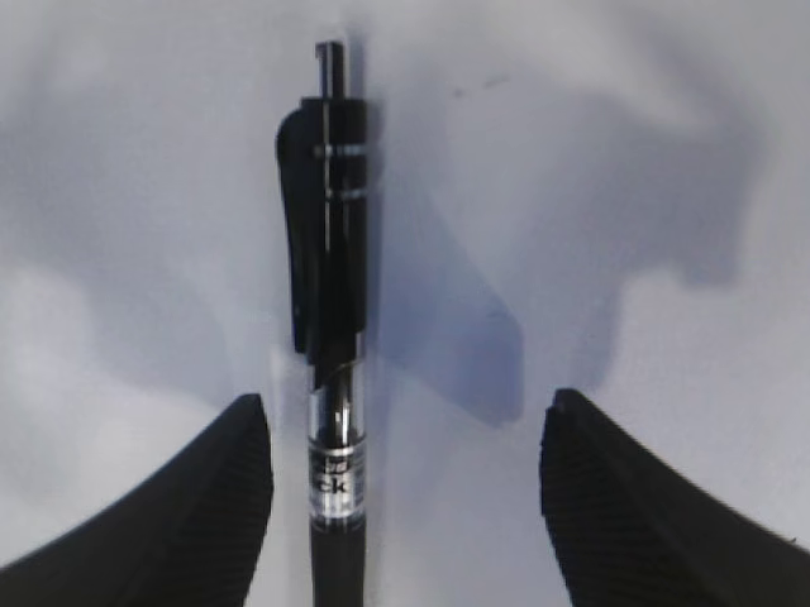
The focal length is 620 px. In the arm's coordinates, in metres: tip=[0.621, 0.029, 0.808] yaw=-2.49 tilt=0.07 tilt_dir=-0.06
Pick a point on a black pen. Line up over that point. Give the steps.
Black pen: pixel (322, 138)
Where the gripper would land: (403, 387)
Gap right in the picture ≈ -0.013 m
Gap up in the picture ≈ 0.052 m
Picture right, in the arm's axes = (cos(yaw), sin(yaw)) = (cos(-2.49), sin(-2.49)) = (-0.795, -0.606)
Picture up, in the arm's axes = (-sin(yaw), cos(yaw)) = (0.606, -0.795)
Move = gap right × picture right + gap up × picture up = -0.013 × (-0.795, -0.606) + 0.052 × (0.606, -0.795) = (0.042, -0.033) m
New position = tip + move = (0.621, 0.029) + (0.042, -0.033) = (0.663, -0.004) m
Distance to move = √(0.042² + (-0.033)²) = 0.053 m
Lined up already (within 0.02 m)? 0.053 ≥ 0.02, so no
